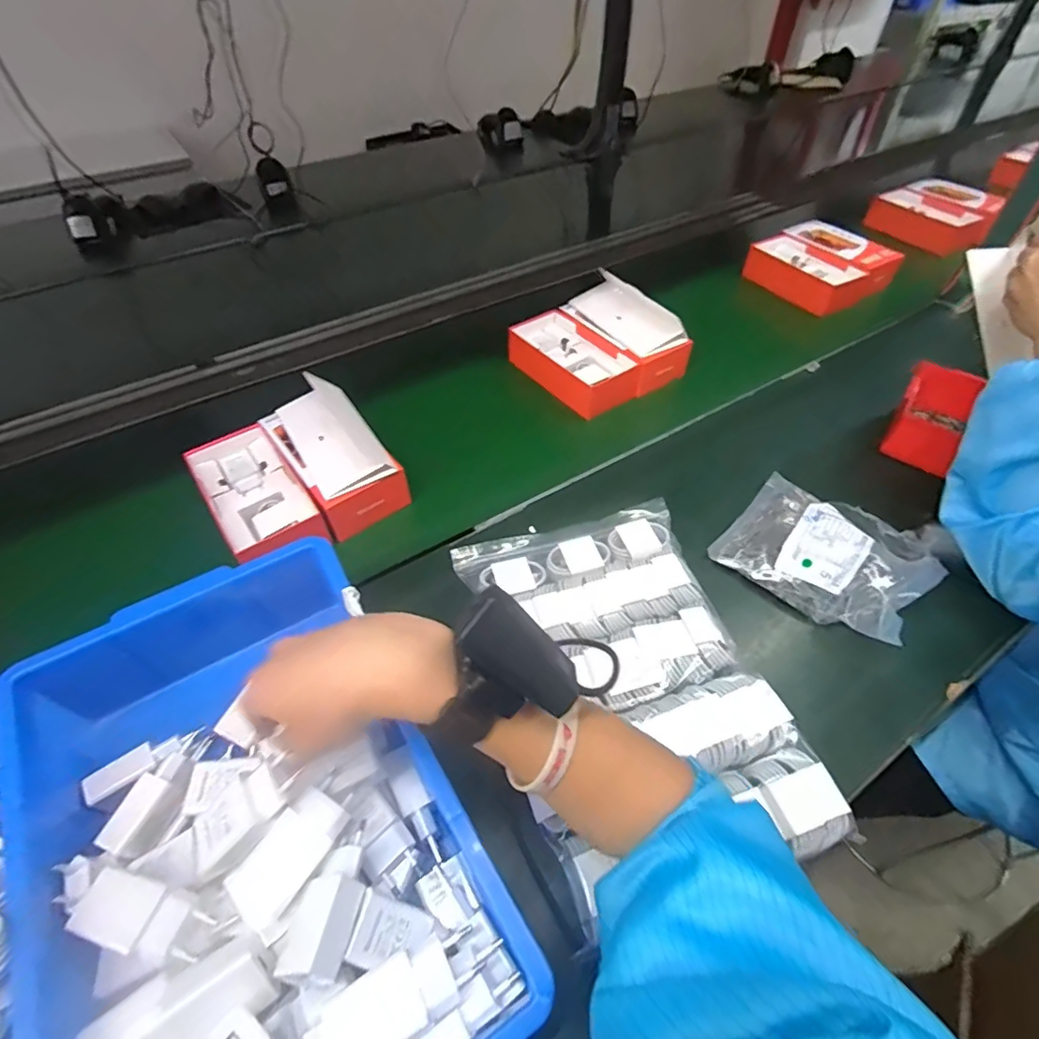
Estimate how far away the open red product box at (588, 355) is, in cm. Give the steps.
Opposite edges: (541, 387), (668, 310)
True size ~ 20.8 cm
Apparent size = sqrt((668 - 541)**2 + (387 - 310)**2) = 149 px
Focal length ~ 540 px
Distance = focal length * true size / apparent size = 540 * 20.8 / 149 = 75.4 cm
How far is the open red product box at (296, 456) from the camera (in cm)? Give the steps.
Opposite edges: (218, 531), (371, 428)
True size ~ 20.4 cm
Apparent size = sqrt((371 - 218)**2 + (531 - 428)**2) = 184 px
Distance = focal length * true size / apparent size = 540 * 20.4 / 184 = 59.9 cm
